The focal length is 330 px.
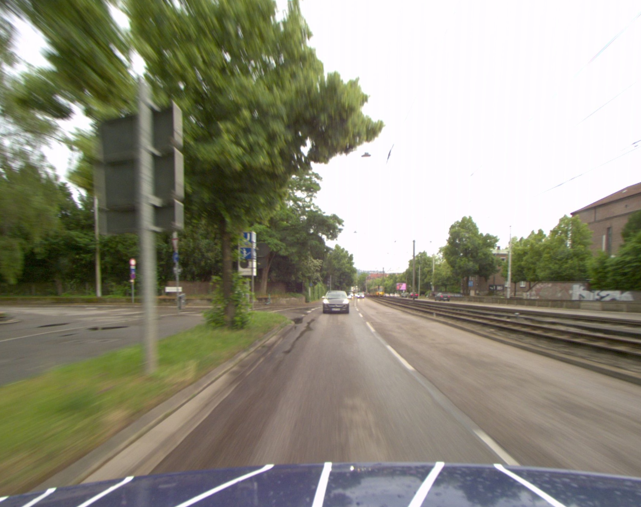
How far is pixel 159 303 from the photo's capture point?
28.3 meters

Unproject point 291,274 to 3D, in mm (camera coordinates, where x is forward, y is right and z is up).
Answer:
(40463, -3523, -2647)

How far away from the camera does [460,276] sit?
74244 millimetres

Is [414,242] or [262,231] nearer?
[262,231]

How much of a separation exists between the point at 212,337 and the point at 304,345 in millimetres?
2741

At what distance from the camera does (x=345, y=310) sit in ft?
70.7

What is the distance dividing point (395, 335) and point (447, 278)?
6616 centimetres

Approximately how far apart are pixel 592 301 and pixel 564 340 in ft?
79.5

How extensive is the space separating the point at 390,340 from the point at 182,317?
12.0 m

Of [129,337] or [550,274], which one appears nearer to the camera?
[129,337]

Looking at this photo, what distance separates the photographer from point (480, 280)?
67.2 metres

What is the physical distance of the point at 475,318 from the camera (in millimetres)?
18738

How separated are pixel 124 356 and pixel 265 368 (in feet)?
9.89

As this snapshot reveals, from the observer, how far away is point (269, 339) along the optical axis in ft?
32.8

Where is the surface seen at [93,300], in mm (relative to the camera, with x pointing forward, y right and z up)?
(28074, -19109, -4054)

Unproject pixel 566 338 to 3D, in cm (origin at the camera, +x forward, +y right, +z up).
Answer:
(969, 755, -260)

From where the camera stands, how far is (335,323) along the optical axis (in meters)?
16.4

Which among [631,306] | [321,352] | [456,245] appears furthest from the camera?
[456,245]

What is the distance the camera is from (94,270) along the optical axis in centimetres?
3265

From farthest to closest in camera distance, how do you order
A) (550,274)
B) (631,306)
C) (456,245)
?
(456,245), (550,274), (631,306)

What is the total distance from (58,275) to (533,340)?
3638 cm

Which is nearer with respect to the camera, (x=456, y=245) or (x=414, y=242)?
(x=414, y=242)

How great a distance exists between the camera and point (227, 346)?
8101 millimetres
